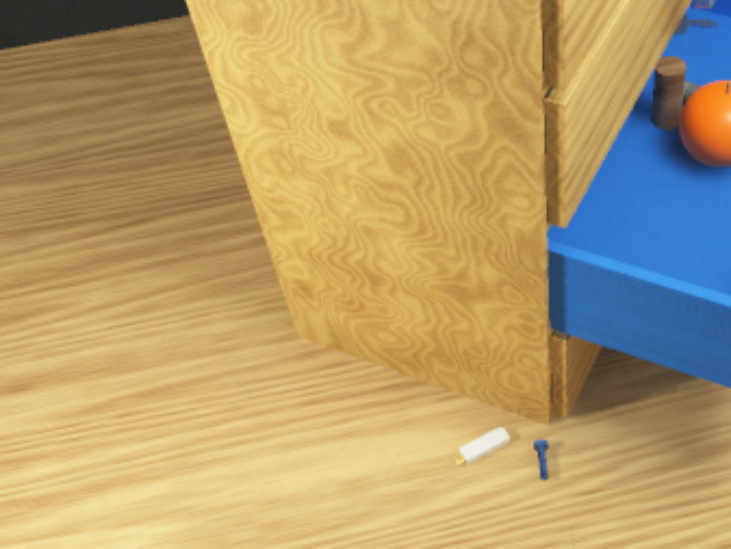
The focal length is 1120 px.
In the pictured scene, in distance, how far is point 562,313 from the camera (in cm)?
75.0

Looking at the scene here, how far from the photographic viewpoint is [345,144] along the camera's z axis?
71.6cm

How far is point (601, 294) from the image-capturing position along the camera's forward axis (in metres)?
0.713

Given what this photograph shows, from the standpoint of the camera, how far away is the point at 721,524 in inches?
30.57

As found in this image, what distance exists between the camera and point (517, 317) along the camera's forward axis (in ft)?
2.505

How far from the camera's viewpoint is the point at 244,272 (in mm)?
999

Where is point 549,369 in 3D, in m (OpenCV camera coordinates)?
(0.134, 0.069, 0.799)

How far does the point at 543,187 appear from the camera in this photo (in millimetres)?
653

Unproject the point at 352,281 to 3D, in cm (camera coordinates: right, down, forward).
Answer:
(-0.8, 0.5, 83.5)

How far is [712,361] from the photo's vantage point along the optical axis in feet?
2.316

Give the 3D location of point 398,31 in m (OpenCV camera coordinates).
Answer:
(0.019, -0.131, 0.618)

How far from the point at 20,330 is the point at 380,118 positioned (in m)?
0.455

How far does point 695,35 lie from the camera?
94.0cm
